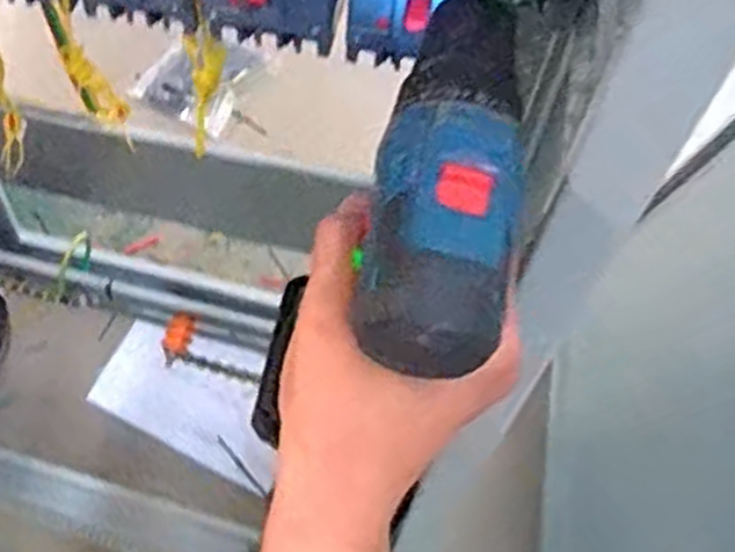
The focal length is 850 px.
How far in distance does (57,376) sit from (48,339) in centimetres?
5.6

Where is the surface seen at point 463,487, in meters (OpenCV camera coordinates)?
(0.122, 0.288, 1.284)

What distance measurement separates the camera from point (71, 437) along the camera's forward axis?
3.952ft

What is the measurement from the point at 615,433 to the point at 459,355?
0.927m

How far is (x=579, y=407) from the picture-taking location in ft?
3.949

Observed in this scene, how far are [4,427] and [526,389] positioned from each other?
738 millimetres

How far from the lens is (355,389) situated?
317 millimetres

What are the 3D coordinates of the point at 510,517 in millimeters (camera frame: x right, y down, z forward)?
(176, 311, 1231)

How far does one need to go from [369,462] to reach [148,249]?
1114 mm

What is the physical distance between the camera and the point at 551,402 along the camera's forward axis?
4.043 feet

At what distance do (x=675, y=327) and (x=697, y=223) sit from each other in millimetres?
127

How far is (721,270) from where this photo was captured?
107.8 cm

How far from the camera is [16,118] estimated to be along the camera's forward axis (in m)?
0.590

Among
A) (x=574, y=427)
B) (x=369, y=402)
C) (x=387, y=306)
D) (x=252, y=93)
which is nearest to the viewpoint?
(x=387, y=306)

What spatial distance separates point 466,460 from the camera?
1287 mm

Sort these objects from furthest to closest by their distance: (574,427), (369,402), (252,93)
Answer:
(252,93) → (574,427) → (369,402)

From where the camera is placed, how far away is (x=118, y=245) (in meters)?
1.346

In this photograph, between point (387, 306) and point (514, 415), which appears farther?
point (514, 415)

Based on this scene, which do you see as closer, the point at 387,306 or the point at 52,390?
the point at 387,306

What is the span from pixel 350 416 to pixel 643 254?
0.921 meters

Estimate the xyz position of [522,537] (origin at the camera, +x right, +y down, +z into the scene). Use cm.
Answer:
(18.6, 32.9, 120.9)

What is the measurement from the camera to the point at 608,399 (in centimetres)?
117.9
